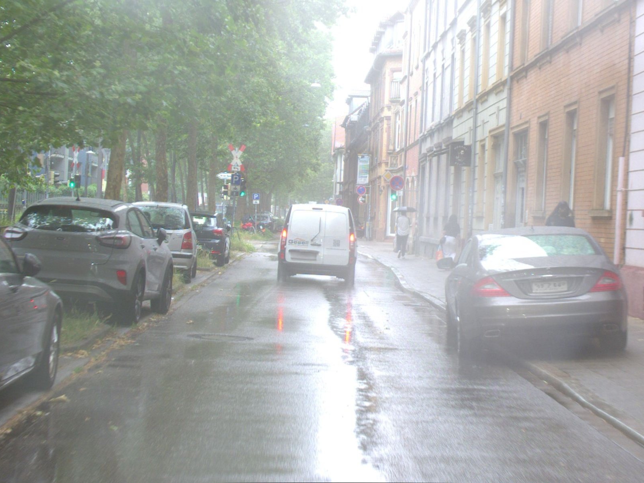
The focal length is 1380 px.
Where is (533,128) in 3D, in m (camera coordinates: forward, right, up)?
(30.64, 4.69, 2.51)

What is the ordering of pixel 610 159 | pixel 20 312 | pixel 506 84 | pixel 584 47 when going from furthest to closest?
pixel 506 84
pixel 584 47
pixel 610 159
pixel 20 312

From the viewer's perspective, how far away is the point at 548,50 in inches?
1145

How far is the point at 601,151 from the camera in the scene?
2341 centimetres

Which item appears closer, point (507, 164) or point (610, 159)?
point (610, 159)

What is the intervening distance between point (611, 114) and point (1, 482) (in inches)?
670

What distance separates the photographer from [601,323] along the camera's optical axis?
14.2 metres

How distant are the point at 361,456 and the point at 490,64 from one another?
100 feet

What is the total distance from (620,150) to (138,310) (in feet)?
31.5

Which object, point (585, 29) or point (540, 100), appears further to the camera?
point (540, 100)

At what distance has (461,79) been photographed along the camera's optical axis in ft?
153

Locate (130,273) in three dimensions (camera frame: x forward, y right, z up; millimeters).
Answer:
(16442, -2283, -380)

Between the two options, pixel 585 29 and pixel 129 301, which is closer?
pixel 129 301

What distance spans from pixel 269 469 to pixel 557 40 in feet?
70.7

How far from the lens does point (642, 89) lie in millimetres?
20472

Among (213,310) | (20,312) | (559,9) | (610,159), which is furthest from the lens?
(559,9)

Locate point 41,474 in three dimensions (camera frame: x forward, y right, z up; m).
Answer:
(7.86, -1.60, -1.32)

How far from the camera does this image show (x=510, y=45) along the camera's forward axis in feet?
114

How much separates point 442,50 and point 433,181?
547cm

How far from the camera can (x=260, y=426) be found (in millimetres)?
9865

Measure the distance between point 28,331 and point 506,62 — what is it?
28807mm

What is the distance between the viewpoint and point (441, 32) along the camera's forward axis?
55615mm

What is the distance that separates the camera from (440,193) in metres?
52.5
